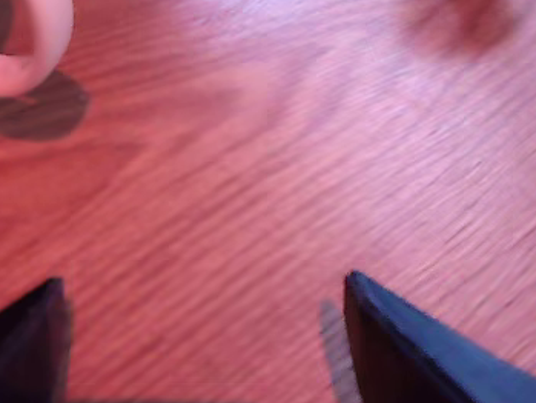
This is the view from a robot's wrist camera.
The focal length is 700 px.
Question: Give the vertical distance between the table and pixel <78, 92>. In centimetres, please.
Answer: 0 cm

